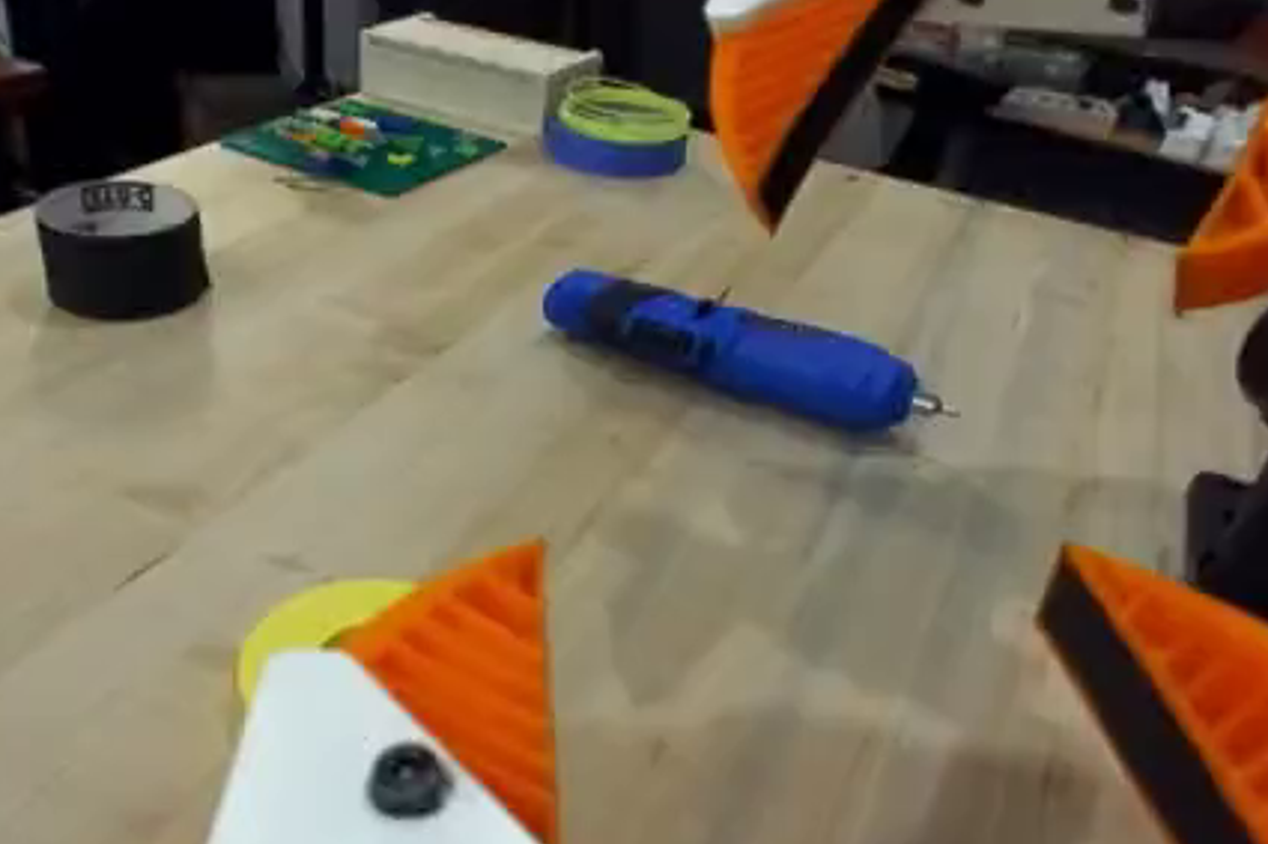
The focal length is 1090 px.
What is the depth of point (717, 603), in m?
0.44
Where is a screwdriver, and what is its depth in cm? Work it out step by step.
Position in the image: (735, 344)
Opposite edges: (548, 290), (936, 411)
Size in pixels = sqrt((936 - 548)^2 + (411 - 290)^2) = 406 px
Physical size: about 22.1 cm
Distance = focal length * physical size / size in pixels = 1090 * 22.1 / 406 = 59.3 cm
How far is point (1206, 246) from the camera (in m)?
0.21
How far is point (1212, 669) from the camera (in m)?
0.17
